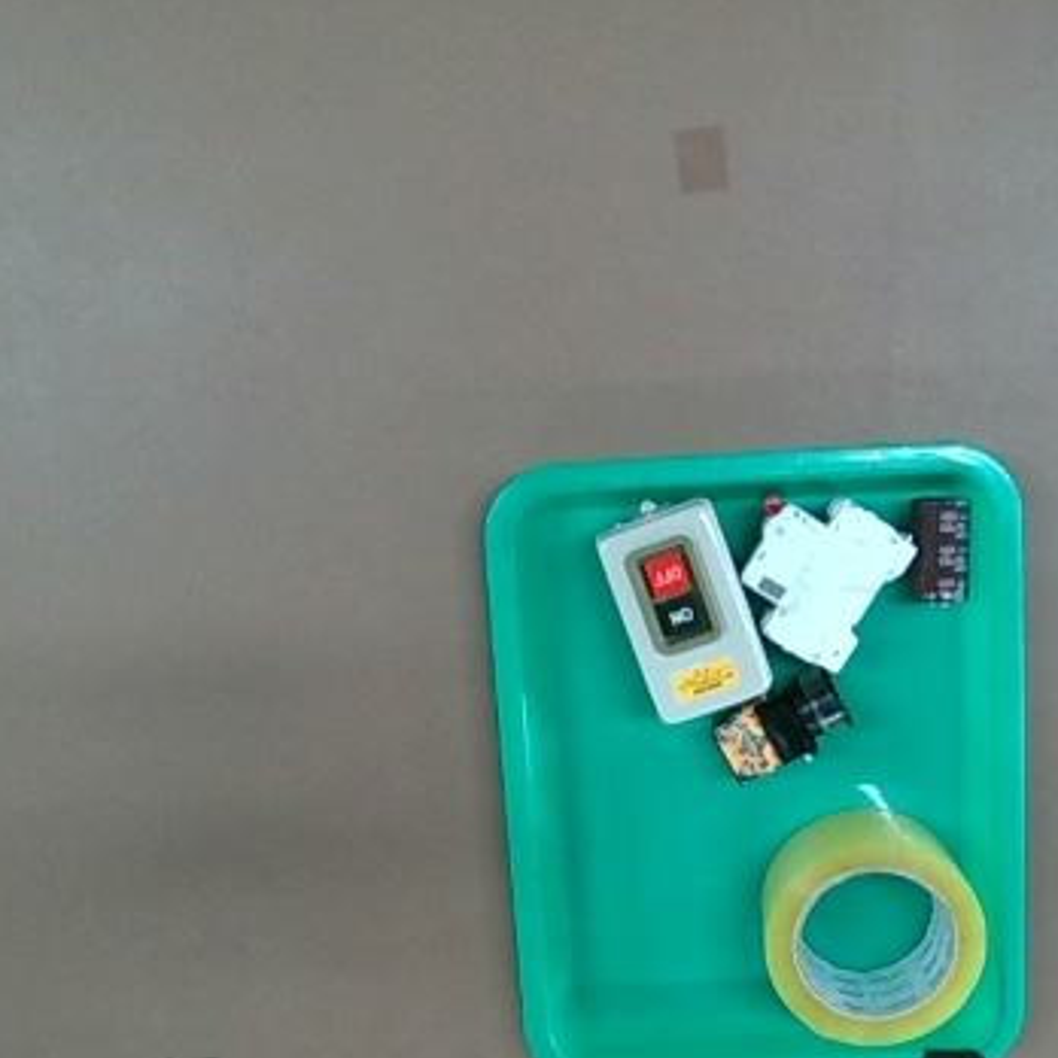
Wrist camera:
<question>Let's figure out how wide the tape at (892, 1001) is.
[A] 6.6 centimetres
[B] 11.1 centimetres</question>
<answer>B</answer>
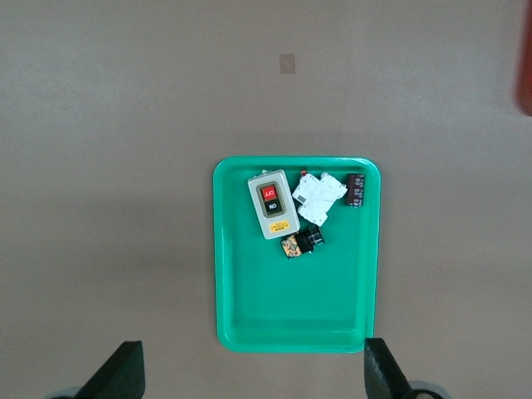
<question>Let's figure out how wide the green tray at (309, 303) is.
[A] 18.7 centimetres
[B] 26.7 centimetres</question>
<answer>B</answer>
